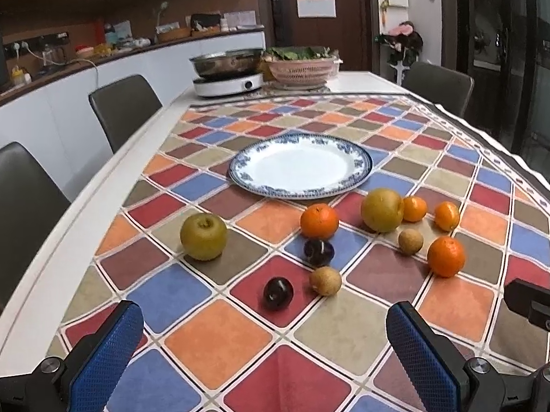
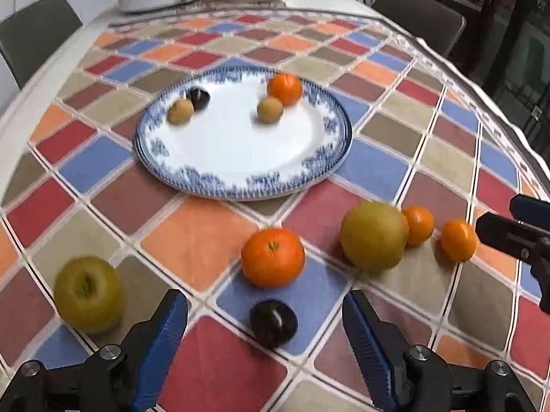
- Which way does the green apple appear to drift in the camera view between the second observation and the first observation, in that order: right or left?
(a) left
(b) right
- (b)
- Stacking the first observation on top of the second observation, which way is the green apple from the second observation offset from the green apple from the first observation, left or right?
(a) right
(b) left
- (b)
